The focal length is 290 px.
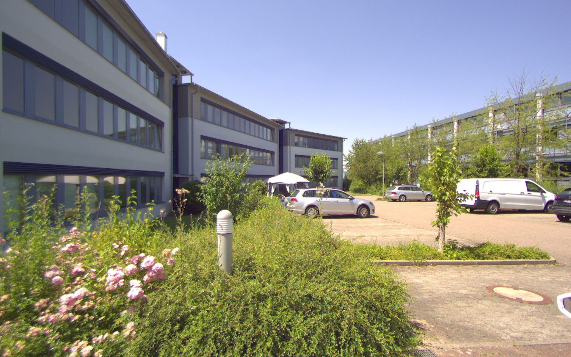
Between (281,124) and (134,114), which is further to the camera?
(281,124)

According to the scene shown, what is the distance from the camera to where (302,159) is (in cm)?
4829

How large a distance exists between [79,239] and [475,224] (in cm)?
1491

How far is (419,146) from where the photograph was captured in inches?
1590

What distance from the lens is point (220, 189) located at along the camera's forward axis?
884cm

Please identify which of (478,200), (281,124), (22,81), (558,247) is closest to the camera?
(558,247)

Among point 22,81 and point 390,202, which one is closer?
point 22,81

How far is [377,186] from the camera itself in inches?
1682

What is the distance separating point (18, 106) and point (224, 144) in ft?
70.7

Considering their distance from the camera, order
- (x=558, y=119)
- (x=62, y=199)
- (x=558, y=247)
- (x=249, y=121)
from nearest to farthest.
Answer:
(x=558, y=247), (x=62, y=199), (x=558, y=119), (x=249, y=121)

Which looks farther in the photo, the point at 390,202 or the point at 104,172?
the point at 390,202

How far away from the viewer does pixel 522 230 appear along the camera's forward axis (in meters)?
9.81

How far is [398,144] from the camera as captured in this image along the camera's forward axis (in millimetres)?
38050

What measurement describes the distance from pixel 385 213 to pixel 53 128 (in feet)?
47.7

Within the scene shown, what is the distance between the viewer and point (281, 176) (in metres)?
24.5

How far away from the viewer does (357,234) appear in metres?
9.13

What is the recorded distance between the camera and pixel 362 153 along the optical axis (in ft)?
145

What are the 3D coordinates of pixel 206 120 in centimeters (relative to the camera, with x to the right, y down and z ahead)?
(-735, -516, 2640)

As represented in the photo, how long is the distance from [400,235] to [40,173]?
445 inches

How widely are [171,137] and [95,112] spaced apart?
1204 cm

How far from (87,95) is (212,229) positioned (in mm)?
8432

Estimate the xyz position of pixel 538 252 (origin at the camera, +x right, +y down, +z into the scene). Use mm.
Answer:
(5299, 1461, 6180)

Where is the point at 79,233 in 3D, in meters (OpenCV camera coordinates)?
(-7.63, 1.84, 10.71)
